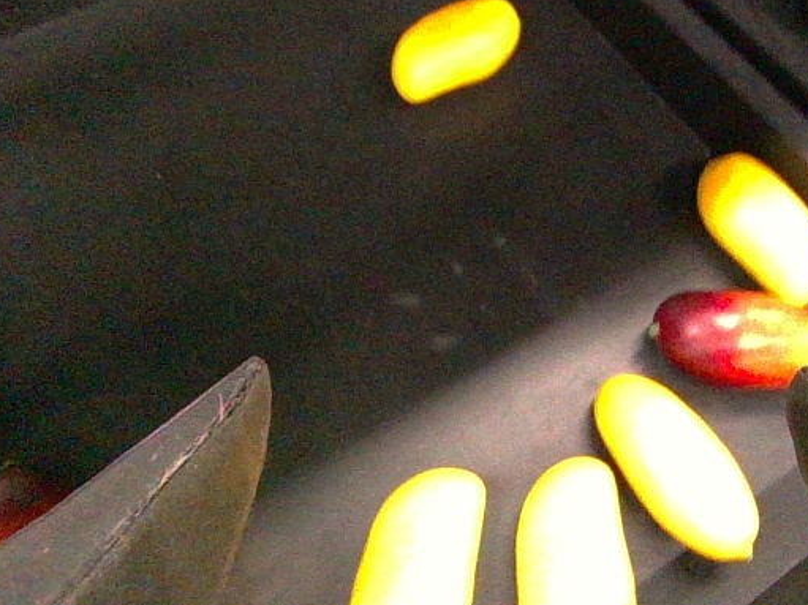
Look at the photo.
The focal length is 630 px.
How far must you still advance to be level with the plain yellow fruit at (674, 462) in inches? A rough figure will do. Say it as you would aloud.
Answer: seven inches
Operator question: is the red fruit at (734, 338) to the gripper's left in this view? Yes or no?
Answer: no
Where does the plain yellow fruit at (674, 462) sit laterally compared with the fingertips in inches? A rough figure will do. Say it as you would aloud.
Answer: right four inches
